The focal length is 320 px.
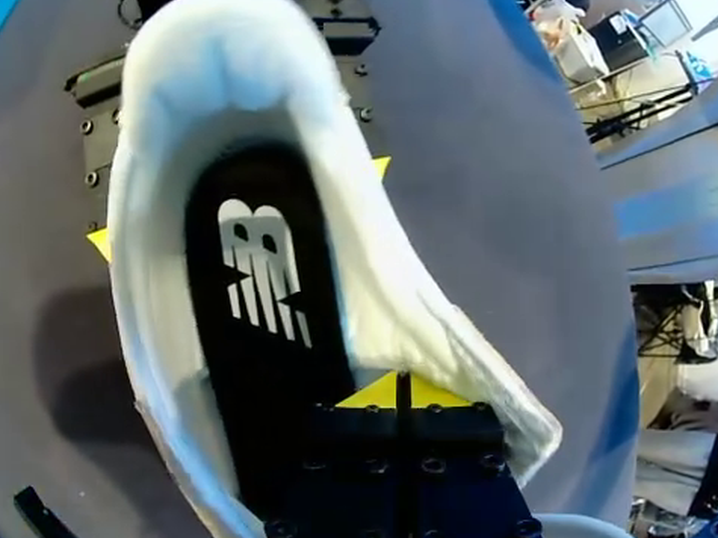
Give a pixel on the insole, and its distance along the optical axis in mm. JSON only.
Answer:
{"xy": [265, 312], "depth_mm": 112}

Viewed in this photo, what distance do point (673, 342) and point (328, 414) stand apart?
2519 millimetres

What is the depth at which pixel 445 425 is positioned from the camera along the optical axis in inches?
3.03

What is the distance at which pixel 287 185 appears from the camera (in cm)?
11.0

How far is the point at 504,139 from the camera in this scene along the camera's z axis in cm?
21.0

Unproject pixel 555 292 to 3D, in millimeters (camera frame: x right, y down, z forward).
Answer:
(148, 20, 209)

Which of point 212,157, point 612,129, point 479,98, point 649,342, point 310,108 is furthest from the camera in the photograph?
point 649,342

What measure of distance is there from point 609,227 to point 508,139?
0.151m

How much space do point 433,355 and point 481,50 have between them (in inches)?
10.37

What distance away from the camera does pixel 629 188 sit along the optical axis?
1.418 ft

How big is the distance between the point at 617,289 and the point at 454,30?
0.292 m

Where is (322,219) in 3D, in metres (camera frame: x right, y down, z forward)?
(-0.013, -0.017, 0.109)

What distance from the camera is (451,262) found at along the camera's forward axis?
185 mm

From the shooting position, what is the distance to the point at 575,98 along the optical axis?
1.436 m

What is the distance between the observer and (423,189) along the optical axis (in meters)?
0.184

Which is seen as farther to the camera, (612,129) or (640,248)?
(612,129)

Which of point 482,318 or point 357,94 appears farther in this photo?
point 482,318

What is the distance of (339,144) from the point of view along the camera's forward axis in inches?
3.03
